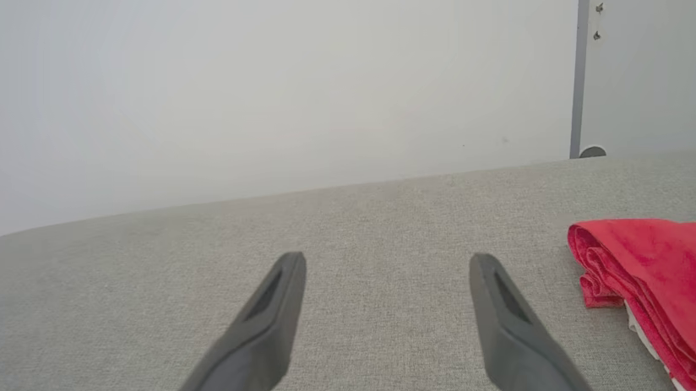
**Question:** distance from camera to the spot at column 612, row 42? Answer in a sentence.
**Answer:** The z-distance from the camera to the spot at column 612, row 42 is 0.608m.

**Question:** Which is closer: the spot at column 655, row 145, the spot at column 271, row 323? Answer in a sentence.
**Answer:** Between the spot at column 655, row 145 and the spot at column 271, row 323, the one more in the foreground is the spot at column 271, row 323.

**Question:** Please tell me whether the spot at column 172, row 300 or the spot at column 655, row 306 is farther from the camera. Answer in a sentence.
**Answer:** In terms of distance to the camera, between the spot at column 172, row 300 and the spot at column 655, row 306 the larger belongs to the spot at column 172, row 300.

**Question:** Of the spot at column 601, row 105 and the spot at column 622, row 292, which is a longer way from the camera? Answer in a sentence.
**Answer:** Of the spot at column 601, row 105 and the spot at column 622, row 292, the one sitting further away is the spot at column 601, row 105.

